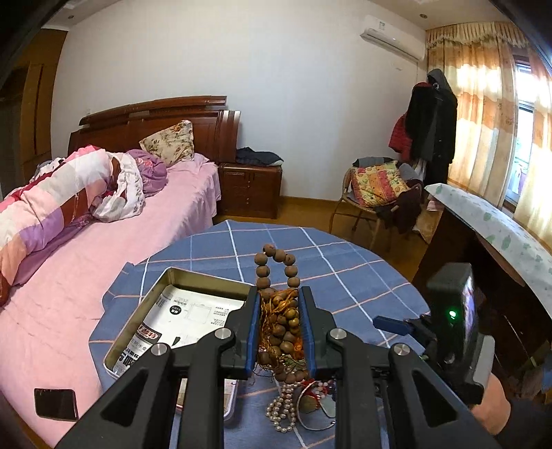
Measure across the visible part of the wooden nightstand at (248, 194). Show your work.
Actual size ~ 44.9 cm
Edges: (247, 216), (250, 165)
Size in pixels = sqrt((250 - 247)**2 + (216 - 165)**2) = 51 px
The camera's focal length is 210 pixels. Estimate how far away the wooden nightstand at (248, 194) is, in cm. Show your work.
Depth = focal length * actual size / size in pixels = 210 * 44.9 / 51 = 184.9 cm
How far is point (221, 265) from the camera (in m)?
0.395
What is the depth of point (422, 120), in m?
1.371
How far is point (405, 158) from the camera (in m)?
1.686
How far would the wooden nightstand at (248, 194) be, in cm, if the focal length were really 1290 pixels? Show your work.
Depth = focal length * actual size / size in pixels = 1290 * 44.9 / 51 = 1135.7 cm
